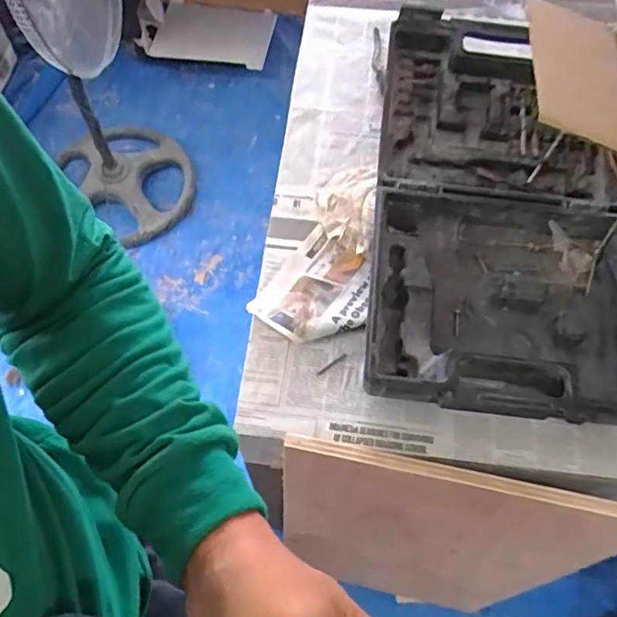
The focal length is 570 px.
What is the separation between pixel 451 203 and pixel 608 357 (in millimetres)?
283

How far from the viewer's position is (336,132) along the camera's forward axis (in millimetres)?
943

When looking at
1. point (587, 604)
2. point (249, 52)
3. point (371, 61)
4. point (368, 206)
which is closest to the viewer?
point (368, 206)

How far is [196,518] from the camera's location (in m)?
0.296

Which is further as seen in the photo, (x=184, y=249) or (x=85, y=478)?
(x=184, y=249)

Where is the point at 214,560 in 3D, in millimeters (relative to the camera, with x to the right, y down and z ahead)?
(-47, 125, 276)

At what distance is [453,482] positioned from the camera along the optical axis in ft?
2.152

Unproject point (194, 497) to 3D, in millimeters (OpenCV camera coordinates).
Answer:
(-62, 103, 303)

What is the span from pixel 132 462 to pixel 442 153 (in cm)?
69.8

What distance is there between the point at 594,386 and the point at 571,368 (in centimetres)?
8.9

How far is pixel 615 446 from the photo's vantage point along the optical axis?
2.282 feet

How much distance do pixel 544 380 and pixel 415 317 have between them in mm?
170

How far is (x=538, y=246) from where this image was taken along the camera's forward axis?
0.806m

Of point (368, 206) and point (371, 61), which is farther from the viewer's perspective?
point (371, 61)

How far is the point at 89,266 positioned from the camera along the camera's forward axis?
1.212 feet

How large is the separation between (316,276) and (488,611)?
0.999 meters

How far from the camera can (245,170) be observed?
6.443 ft

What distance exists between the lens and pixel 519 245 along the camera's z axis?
0.812 m

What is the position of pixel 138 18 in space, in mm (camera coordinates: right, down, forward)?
(-565, -956, 1966)

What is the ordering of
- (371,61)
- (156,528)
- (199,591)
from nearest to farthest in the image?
(199,591), (156,528), (371,61)

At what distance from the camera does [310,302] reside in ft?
2.583

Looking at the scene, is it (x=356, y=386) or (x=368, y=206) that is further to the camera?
(x=368, y=206)

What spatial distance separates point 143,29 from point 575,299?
1.753 meters
